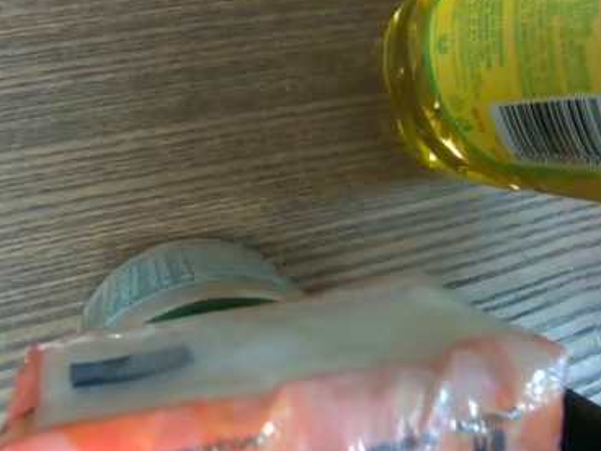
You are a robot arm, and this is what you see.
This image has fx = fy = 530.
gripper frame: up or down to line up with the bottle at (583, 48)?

up

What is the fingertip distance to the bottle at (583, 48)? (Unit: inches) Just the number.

3.4

